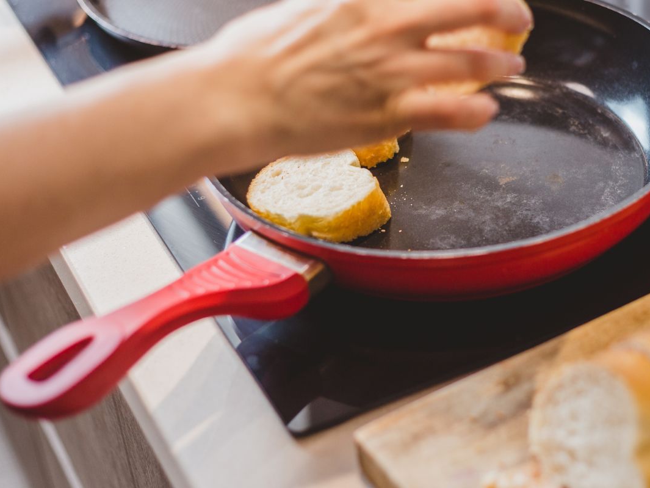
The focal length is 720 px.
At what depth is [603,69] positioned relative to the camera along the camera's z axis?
0.92 m

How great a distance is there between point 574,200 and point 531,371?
27 cm

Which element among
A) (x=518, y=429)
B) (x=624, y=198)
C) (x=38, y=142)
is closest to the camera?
(x=38, y=142)

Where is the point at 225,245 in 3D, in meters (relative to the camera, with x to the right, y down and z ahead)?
(-0.10, 0.00, 0.72)

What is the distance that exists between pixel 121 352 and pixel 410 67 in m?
0.28

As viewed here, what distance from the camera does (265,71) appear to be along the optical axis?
459mm

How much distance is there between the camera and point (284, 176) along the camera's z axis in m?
0.75

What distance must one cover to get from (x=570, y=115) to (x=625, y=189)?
0.52 ft

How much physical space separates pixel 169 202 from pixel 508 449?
45 cm

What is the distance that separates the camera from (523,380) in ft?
1.77

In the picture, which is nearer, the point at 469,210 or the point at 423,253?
the point at 423,253

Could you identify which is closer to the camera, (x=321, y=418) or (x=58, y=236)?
(x=58, y=236)

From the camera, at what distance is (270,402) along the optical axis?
0.57m

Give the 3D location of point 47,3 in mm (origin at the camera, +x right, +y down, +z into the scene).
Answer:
(-445, -385, 1151)

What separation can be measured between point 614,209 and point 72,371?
0.43 m

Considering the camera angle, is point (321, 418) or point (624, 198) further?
point (624, 198)

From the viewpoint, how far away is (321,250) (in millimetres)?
588

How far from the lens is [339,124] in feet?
1.58

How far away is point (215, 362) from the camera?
61 centimetres

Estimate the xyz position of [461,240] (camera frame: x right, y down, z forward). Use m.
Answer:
(0.13, 0.00, 0.71)

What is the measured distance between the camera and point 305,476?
0.53m

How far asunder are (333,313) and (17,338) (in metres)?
0.76

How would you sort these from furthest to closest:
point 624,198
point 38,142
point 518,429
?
point 624,198
point 518,429
point 38,142
